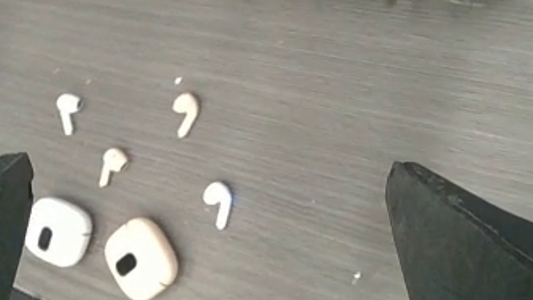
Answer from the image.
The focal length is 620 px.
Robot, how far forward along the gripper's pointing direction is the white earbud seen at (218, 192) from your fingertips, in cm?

13.7

